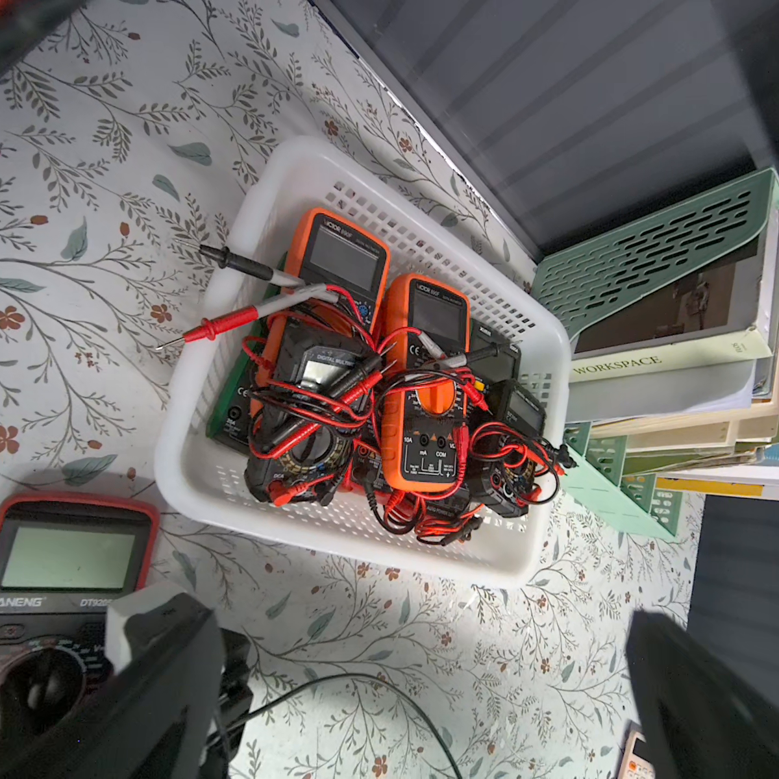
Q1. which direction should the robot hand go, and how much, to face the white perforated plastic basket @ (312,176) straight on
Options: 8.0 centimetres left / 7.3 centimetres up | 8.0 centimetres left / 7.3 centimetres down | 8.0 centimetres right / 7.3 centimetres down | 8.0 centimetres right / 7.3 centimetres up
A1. 8.0 centimetres left / 7.3 centimetres up

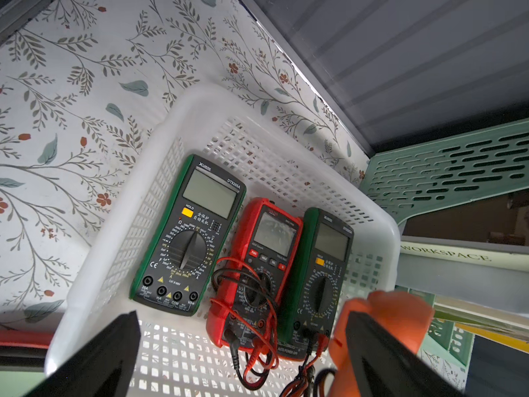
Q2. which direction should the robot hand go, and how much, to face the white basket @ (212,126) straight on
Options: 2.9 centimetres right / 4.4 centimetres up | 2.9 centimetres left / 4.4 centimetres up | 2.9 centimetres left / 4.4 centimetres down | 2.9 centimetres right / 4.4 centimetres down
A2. 2.9 centimetres left / 4.4 centimetres up

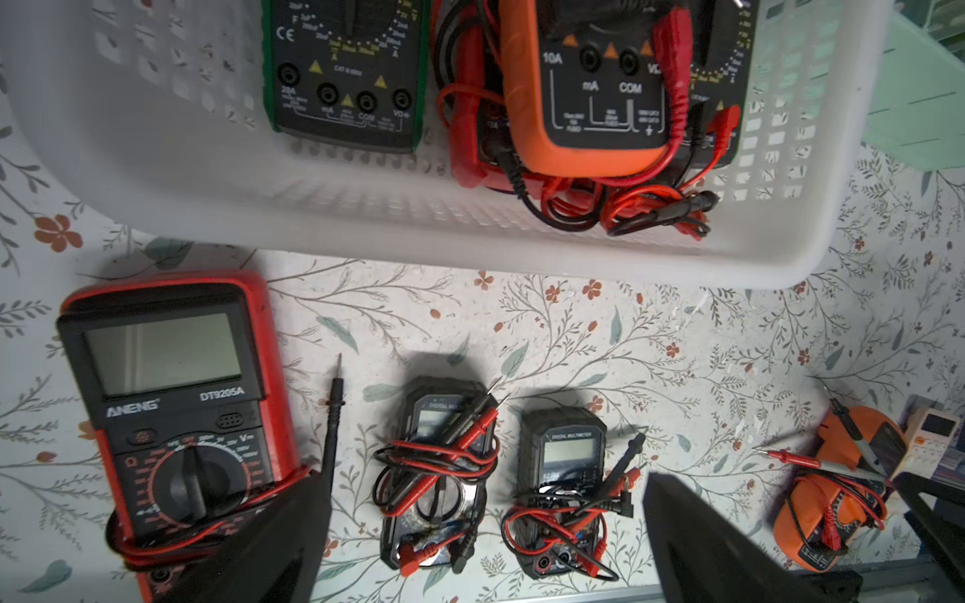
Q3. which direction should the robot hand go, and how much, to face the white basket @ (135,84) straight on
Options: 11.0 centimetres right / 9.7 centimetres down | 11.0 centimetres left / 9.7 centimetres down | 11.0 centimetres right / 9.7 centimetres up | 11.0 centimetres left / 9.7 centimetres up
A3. 11.0 centimetres left / 9.7 centimetres up

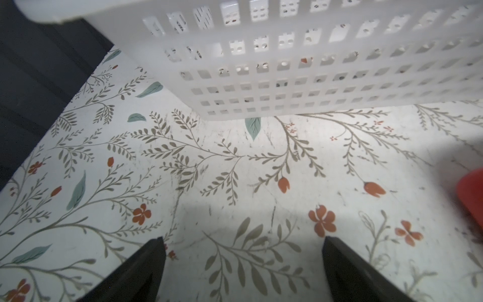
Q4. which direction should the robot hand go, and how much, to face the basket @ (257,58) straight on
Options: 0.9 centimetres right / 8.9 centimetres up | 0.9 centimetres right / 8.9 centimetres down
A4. 0.9 centimetres right / 8.9 centimetres up

